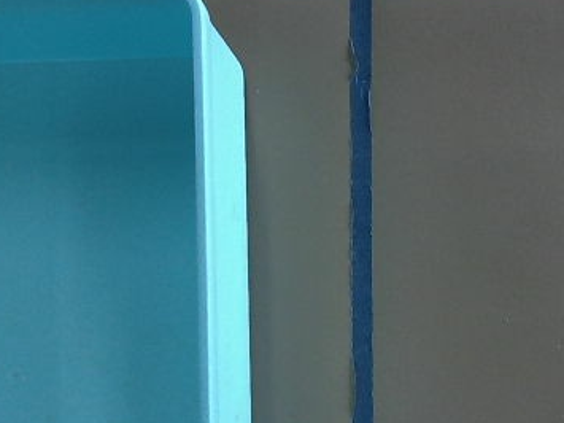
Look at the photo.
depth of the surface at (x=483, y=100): 335 mm.
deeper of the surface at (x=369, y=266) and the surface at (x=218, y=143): The surface at (x=369, y=266).
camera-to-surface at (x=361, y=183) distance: 347 mm.
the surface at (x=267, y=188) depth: 354 mm.
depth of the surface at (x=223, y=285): 286 mm.
